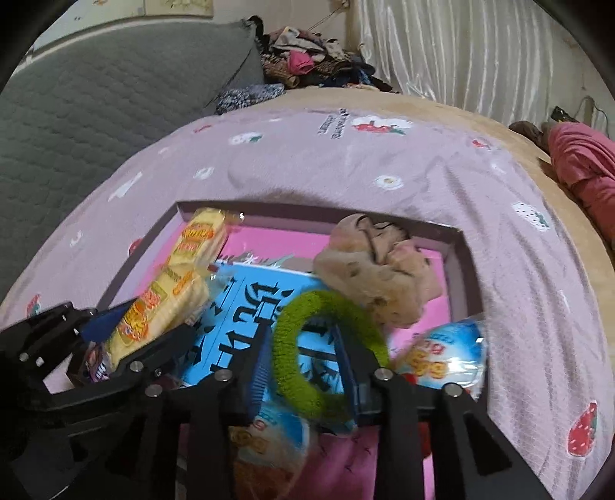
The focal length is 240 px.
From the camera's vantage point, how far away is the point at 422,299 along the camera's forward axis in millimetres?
118

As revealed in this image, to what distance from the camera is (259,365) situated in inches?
3.61

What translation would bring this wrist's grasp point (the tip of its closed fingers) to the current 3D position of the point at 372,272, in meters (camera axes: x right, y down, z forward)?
(0.036, -0.035, 0.000)

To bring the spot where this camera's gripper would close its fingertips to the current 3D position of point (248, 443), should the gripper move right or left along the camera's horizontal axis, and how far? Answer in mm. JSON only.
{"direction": "left", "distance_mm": 25}

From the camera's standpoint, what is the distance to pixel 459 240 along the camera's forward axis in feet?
0.574

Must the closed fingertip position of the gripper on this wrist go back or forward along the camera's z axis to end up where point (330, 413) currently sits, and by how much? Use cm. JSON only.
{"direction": "back", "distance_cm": 2.1}

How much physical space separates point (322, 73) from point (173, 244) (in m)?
1.558

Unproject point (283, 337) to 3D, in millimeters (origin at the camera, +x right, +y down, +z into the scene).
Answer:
(-13, 42, 140)

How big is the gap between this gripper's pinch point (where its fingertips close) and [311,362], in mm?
31

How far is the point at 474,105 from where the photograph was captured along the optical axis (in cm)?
140.2

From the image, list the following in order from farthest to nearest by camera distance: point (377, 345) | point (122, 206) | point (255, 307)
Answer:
point (122, 206) > point (255, 307) > point (377, 345)

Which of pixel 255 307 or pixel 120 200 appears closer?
pixel 255 307

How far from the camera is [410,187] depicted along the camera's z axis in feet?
0.835

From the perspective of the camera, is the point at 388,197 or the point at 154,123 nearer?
the point at 388,197

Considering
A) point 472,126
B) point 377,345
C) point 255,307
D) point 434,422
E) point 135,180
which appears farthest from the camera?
point 472,126

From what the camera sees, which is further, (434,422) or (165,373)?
(165,373)

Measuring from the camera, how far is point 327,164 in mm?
305

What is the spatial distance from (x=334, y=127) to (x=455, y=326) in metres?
0.467

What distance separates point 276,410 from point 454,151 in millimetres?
486

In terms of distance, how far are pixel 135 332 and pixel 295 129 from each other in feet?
1.514

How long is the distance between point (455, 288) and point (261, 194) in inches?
8.79

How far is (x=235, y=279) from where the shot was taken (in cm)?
19.7

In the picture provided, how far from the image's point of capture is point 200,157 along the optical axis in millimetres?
379

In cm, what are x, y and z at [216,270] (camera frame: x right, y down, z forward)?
(-8.1, 0.1, 20.6)

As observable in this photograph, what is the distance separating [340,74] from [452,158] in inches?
55.26

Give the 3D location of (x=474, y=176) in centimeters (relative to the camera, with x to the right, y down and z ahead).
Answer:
(26.2, -14.3, 27.6)

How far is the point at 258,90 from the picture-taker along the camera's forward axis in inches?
33.97
